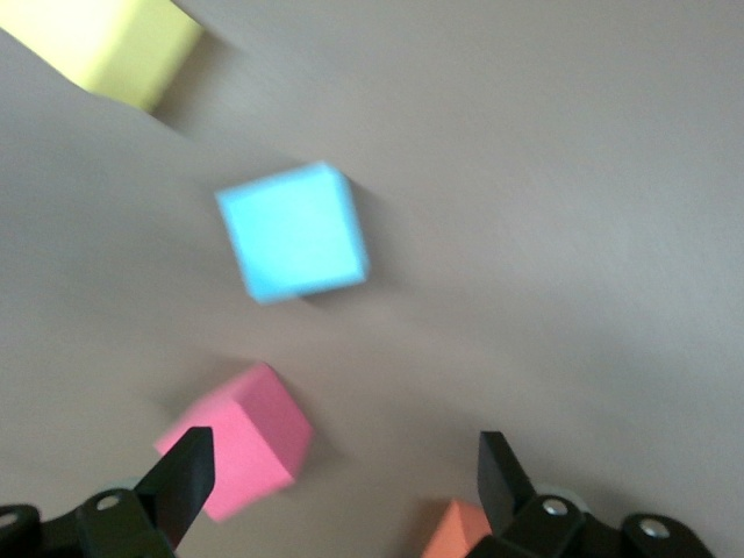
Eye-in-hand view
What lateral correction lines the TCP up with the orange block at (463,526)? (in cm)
6.9 cm right to line up with the orange block at (463,526).
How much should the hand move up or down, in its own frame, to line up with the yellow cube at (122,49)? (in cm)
The up/down move of the end effector in its own frame that lines it up with the yellow cube at (122,49) is 17.7 cm up.
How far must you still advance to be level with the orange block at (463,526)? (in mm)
127 mm ahead.
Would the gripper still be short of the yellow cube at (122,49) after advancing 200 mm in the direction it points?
No
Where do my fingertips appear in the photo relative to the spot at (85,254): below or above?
The fingertips appear below the spot at (85,254) in the photo.
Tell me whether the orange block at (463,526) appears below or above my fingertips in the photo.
In the photo, the orange block at (463,526) is below the fingertips.
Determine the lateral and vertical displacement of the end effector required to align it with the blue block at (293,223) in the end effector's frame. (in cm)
To line the gripper up with the blue block at (293,223) in its own frame, it should move 3.3 cm left and 8.7 cm up.
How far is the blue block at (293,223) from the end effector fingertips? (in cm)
The blue block at (293,223) is 12.2 cm away.
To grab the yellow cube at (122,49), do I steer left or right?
Should be left.
